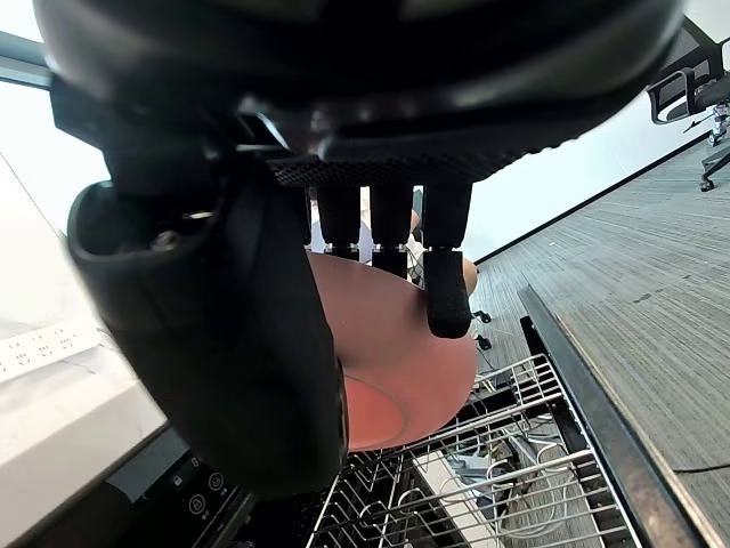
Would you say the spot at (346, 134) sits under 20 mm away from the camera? nope
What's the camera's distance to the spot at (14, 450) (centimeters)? around 20.7 cm
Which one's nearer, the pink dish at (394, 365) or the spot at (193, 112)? the spot at (193, 112)
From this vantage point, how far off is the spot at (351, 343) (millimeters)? around 121 mm
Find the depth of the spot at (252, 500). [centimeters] around 35.0 cm
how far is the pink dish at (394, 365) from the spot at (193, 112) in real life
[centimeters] around 10.4 cm
